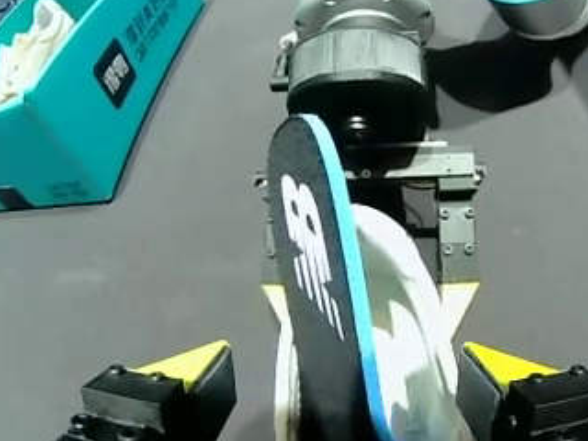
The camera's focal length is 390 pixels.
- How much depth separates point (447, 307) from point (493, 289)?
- 0.048 meters
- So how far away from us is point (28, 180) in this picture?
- 0.329 meters
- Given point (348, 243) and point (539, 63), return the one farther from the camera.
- Point (539, 63)
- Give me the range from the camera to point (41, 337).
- 0.295 meters
